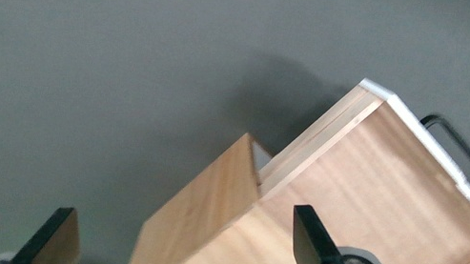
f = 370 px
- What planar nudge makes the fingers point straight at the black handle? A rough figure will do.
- You point straight at the black handle after moving 27 cm to the right and 0 cm up.
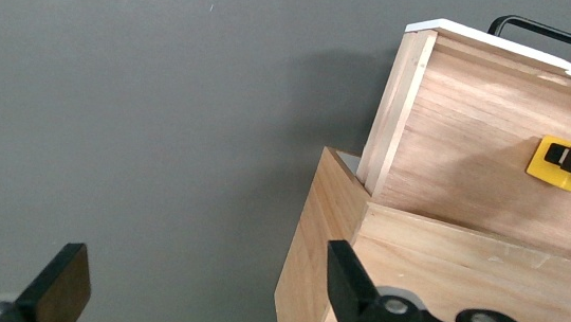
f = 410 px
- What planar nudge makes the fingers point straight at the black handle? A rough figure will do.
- You point straight at the black handle after moving 31 cm to the right and 14 cm up.
